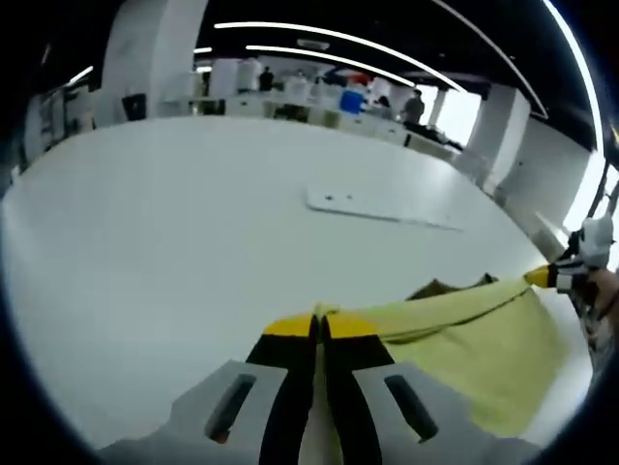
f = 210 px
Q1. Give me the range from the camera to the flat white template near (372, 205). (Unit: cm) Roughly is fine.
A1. It's 29 cm away.

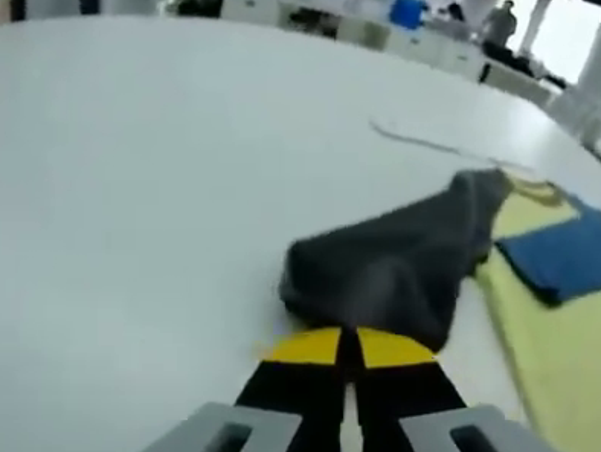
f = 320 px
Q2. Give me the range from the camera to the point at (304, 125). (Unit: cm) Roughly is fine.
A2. It's 37 cm away.

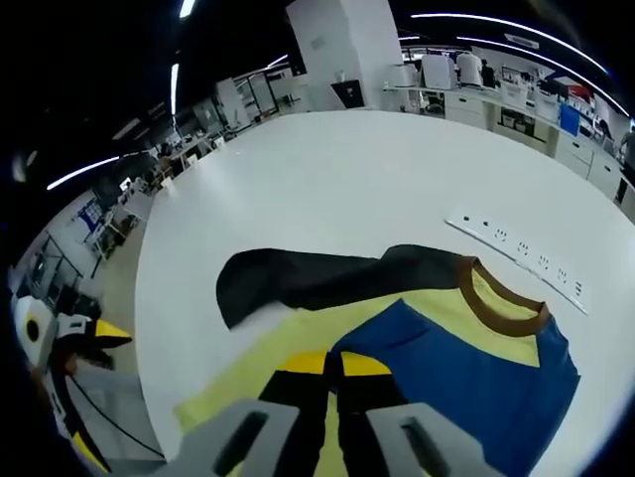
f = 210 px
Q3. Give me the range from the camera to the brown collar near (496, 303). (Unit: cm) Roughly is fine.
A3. It's 18 cm away.

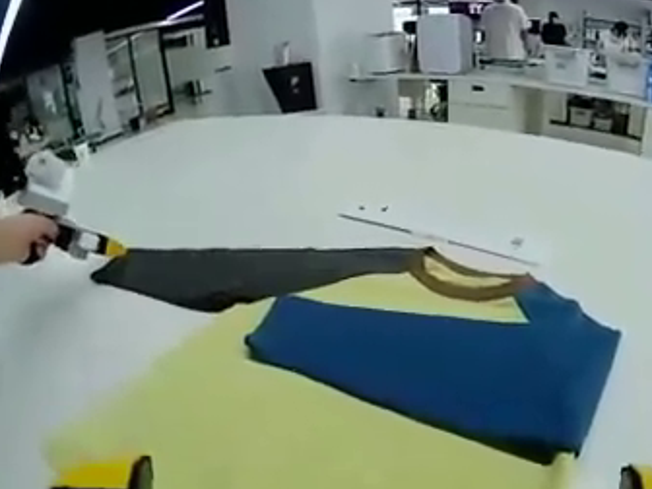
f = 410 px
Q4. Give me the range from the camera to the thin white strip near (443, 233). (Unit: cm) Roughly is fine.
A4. It's 51 cm away.

